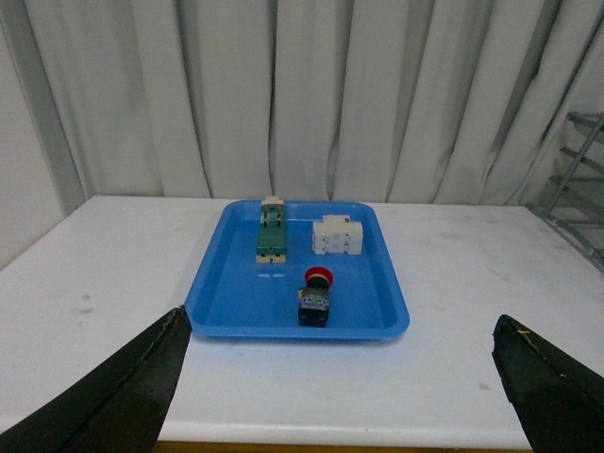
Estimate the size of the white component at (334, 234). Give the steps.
Actual span ≈ 7.5 cm
Opposite edges: (313, 234), (362, 235)
Span in the image = sqrt((362 - 313)^2 + (235 - 234)^2) = 49 px
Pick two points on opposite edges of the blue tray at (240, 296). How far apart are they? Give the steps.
Actual span ≈ 25.9 cm
Opposite edges: (199, 269), (394, 271)
Span in the image = sqrt((394 - 199)^2 + (271 - 269)^2) = 195 px
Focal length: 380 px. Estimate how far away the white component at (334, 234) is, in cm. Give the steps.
Distance = focal length * actual span / span in the image = 380 * 7.5 / 49 = 58.2 cm
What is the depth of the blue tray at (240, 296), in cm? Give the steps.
Distance = focal length * actual span / span in the image = 380 * 25.9 / 195 = 50.5 cm
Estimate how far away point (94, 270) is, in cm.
54.8
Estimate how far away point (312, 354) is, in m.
0.424
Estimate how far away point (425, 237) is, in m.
0.646
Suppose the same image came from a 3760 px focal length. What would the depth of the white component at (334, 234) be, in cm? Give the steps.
Distance = focal length * actual span / span in the image = 3760 * 7.5 / 49 = 575.5 cm
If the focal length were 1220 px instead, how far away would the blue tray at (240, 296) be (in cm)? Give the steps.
Distance = focal length * actual span / span in the image = 1220 * 25.9 / 195 = 162.0 cm
